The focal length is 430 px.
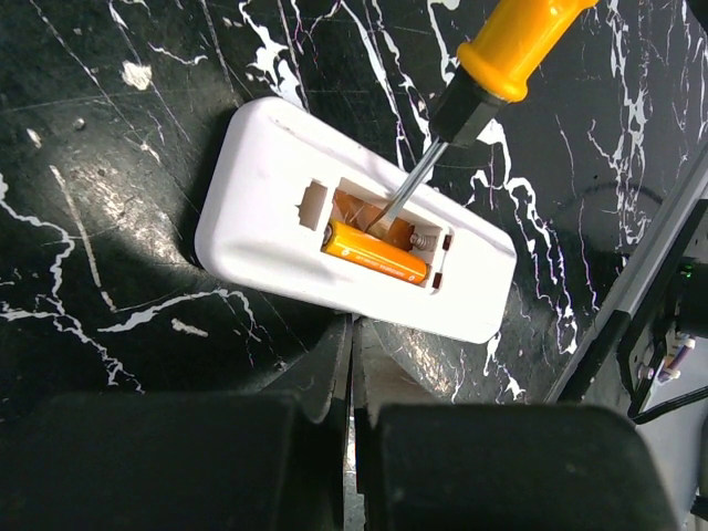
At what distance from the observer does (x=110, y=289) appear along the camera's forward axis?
10.5 cm

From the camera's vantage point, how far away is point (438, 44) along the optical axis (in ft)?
0.526

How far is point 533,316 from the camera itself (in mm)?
241

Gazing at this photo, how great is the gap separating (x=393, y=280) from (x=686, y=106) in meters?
0.353

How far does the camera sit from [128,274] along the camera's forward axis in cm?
10.7

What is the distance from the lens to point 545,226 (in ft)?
0.761

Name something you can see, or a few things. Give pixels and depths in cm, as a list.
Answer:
- screwdriver [520, 39]: 8.8 cm
- remote control [277, 165]: 10.7 cm

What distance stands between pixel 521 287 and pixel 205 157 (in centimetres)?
17.4

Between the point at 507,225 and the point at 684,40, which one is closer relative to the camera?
the point at 507,225

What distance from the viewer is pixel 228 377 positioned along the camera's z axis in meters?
0.129

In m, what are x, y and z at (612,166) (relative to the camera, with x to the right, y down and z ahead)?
(0.164, -0.066, 0.272)

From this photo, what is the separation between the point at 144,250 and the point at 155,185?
0.017 meters

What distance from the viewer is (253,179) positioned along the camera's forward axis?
0.341 ft

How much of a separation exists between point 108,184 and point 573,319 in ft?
0.877

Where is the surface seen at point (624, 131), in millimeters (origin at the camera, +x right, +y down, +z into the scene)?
(174, -89, 275)

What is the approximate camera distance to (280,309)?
13.6cm

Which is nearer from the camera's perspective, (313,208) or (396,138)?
(313,208)

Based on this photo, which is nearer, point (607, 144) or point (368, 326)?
point (368, 326)
